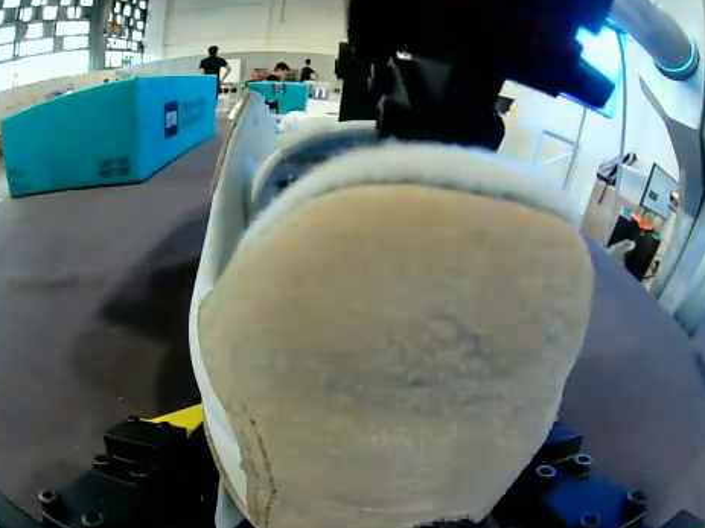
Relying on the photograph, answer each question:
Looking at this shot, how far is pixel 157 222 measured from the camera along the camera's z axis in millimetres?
254

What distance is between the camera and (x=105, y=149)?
30.4cm

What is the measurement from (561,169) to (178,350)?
3.584 meters

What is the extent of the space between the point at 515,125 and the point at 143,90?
12.796ft

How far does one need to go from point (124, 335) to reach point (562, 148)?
11.890 feet

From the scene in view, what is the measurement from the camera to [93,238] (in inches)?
8.63

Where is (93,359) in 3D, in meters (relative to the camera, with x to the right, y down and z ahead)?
(-0.135, 0.048, 0.122)

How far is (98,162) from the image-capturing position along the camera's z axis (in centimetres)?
30.9

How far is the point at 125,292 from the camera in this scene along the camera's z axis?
170 millimetres

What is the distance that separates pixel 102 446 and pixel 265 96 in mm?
1545

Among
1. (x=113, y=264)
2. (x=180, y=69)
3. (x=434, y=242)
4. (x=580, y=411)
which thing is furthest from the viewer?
(x=180, y=69)

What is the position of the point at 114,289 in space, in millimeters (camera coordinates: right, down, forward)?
(-156, 15, 170)

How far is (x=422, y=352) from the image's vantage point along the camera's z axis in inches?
1.62

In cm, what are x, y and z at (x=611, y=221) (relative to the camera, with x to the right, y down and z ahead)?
(225.6, -41.1, 212.4)

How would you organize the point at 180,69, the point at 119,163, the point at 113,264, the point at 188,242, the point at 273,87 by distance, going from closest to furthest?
the point at 113,264, the point at 188,242, the point at 119,163, the point at 273,87, the point at 180,69

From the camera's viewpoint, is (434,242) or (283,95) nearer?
(434,242)

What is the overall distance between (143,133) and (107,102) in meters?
0.069

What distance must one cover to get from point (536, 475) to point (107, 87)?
477 millimetres

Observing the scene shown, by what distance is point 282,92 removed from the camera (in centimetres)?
134.9

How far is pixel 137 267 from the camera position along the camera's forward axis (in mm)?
195

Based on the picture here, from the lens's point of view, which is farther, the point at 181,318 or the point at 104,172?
the point at 104,172

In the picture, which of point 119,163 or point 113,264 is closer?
point 113,264

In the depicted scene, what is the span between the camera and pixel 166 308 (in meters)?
0.166
